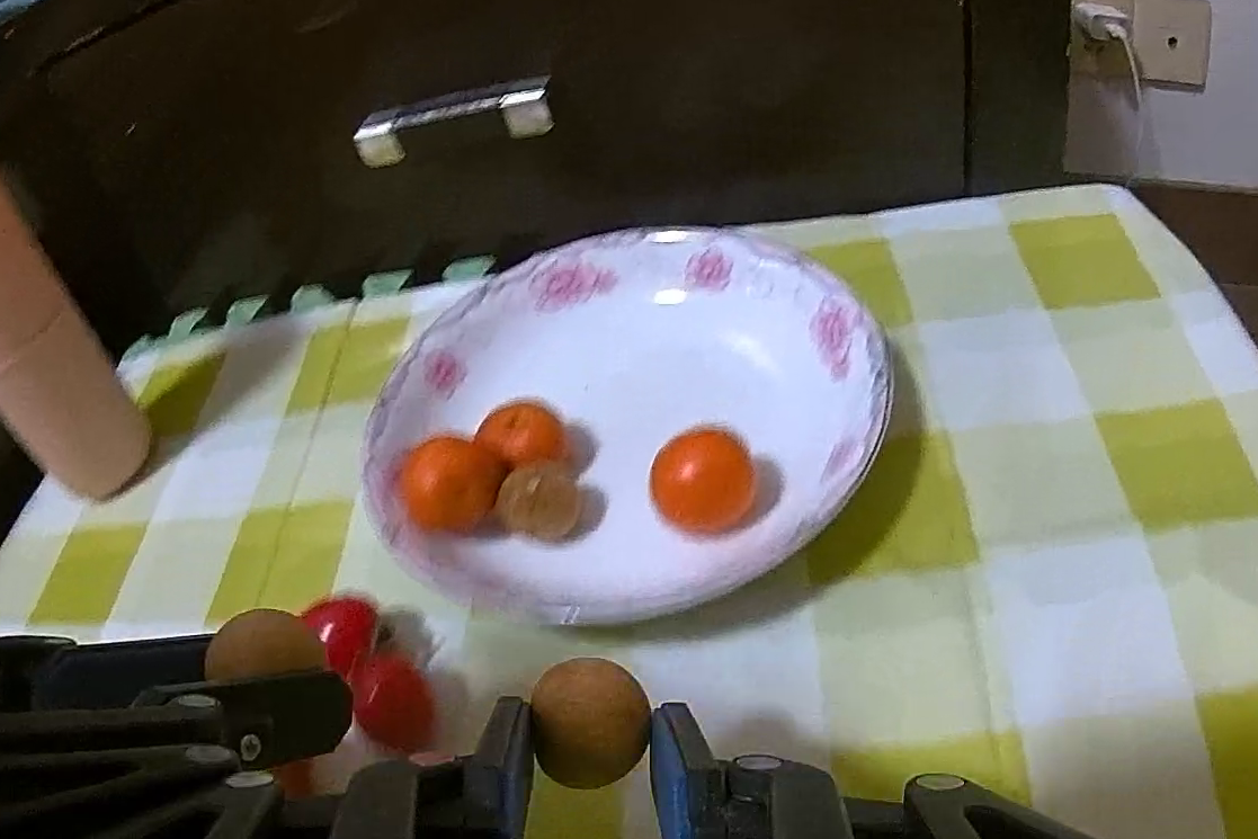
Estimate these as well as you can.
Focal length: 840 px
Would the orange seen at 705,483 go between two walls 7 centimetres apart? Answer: yes
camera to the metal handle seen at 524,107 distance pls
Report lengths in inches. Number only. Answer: 12.4
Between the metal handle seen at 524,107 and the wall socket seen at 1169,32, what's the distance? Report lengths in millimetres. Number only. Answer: 637
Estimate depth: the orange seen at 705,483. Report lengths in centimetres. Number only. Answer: 23.9
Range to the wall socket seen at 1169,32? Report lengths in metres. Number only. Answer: 0.509
